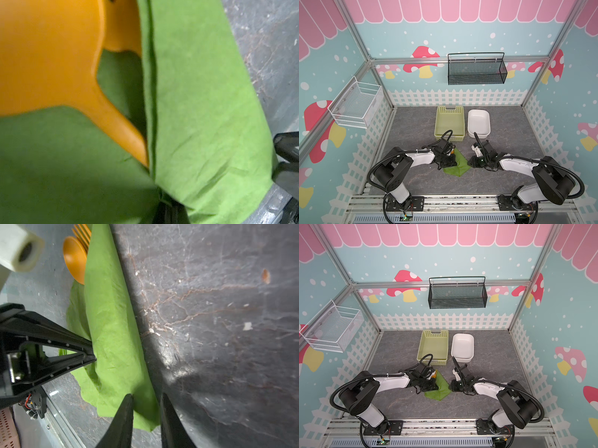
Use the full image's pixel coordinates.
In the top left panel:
[request] Quick one: fingertip distance to the spoon bowl at pixel 2,38 in centimetres? A rough figure will do.
[reply] 9 cm.
